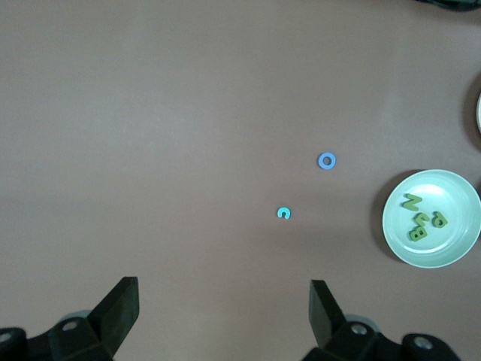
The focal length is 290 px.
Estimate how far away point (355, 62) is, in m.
0.569
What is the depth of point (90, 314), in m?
0.115
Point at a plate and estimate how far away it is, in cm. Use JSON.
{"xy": [437, 201], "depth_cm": 58.6}
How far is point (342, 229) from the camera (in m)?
0.598
